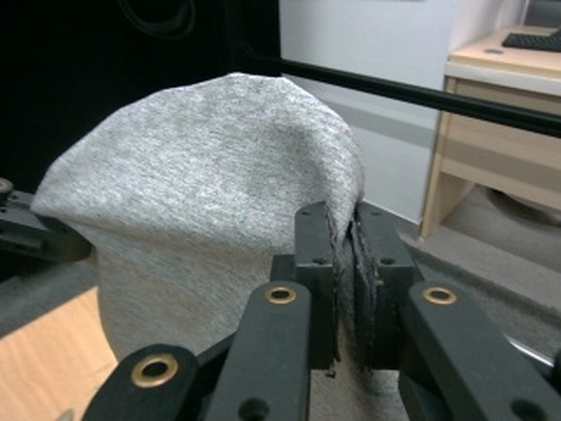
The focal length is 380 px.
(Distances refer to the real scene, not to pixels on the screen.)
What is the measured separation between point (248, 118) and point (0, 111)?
4.059ft

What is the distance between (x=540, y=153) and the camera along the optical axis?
1101mm

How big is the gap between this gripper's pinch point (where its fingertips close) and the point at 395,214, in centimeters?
153.9

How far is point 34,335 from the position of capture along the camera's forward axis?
21.42 inches

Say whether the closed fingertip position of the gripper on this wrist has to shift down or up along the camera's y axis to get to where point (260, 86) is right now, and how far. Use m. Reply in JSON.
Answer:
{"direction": "up", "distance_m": 0.051}

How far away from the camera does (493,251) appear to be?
1439 millimetres

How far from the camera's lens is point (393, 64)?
126.9 cm

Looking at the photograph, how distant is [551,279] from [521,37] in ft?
2.80

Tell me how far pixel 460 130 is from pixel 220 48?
2.911 feet

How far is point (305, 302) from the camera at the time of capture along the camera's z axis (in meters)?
0.07

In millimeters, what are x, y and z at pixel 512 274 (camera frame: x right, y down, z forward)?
(851, 235, 1334)

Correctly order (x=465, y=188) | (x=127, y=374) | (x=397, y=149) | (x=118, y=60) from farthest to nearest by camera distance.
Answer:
(x=465, y=188)
(x=397, y=149)
(x=118, y=60)
(x=127, y=374)

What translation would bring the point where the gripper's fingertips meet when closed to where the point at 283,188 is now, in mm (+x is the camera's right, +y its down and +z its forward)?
(-15, -13, 9)

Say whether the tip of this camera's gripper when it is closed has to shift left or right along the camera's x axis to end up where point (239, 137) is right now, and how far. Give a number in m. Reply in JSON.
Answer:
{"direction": "left", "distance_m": 0.031}

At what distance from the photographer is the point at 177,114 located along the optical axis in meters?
0.15

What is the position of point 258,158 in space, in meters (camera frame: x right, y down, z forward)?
(-0.007, -0.017, 0.128)

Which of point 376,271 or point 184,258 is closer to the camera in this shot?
point 376,271

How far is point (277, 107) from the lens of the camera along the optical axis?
0.419 feet

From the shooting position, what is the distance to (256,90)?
0.14 m

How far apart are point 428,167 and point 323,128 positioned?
1368 millimetres

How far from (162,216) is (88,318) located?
1.649ft

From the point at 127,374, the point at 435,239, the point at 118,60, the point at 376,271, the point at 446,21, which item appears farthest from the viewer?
the point at 435,239

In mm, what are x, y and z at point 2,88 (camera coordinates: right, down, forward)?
(-744, -328, 1069)

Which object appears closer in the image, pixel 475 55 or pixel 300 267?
pixel 300 267

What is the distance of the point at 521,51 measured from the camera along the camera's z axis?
1.14 metres

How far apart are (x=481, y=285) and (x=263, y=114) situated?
1411mm

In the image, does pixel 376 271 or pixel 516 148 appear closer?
pixel 376 271
